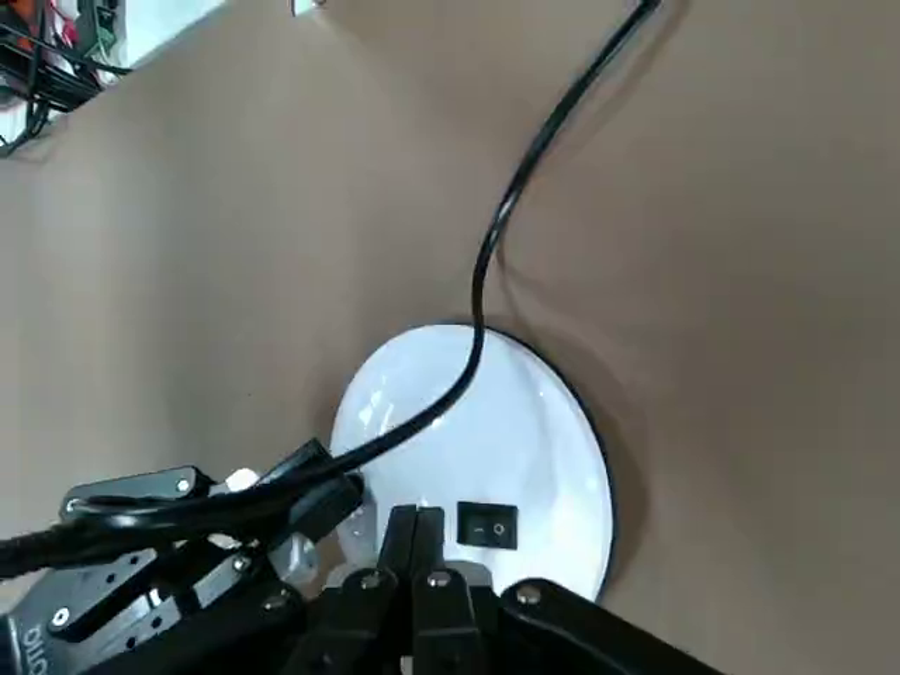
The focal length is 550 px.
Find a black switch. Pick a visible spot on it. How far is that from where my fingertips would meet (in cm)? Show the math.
Where the fingertips would meet: pixel (422, 530), depth: about 15.6 cm
Black switch: pixel (491, 528), depth: about 21.4 cm
Forward = object depth - fingertip depth = 21.4 - 15.6 = 5.8 cm
Right of the fingertips: about 2.4 cm
Down from the fingertips: about 2.0 cm
Total distance = sqrt(forward^2 + right^2 + down^2) = sqrt(5.8^2 + 2.4^2 + 2.0^2) = 6.6 cm
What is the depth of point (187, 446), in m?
0.335
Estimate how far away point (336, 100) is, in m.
0.271
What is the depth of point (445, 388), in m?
0.225
